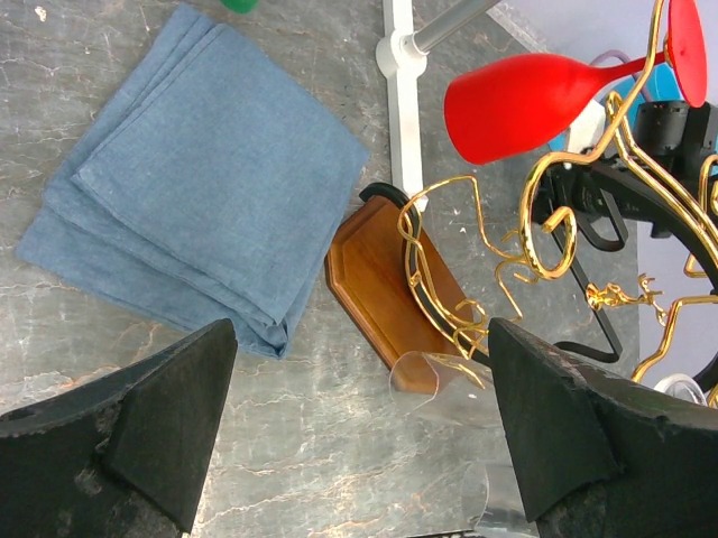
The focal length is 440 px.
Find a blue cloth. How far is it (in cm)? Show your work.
Pixel: (193, 210)
Edges: (91, 126), (329, 243)
Apparent size = sqrt((329 - 91)^2 + (243 - 126)^2) = 265 px
Actual size ≈ 20.3 cm
Depth = focal length * actual size / apparent size = 440 * 20.3 / 265 = 33.7 cm
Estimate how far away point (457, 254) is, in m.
0.539
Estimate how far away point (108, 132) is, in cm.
31.4
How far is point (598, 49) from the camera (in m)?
0.704
